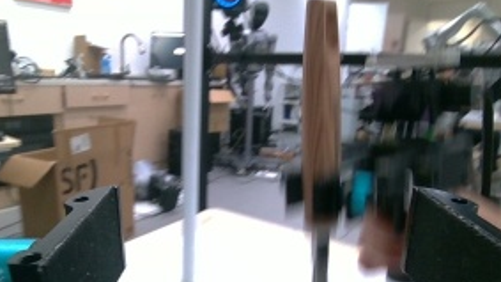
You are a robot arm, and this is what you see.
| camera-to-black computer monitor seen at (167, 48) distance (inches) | 144.0 |
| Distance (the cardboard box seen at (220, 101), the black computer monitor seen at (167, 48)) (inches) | 32.5 |
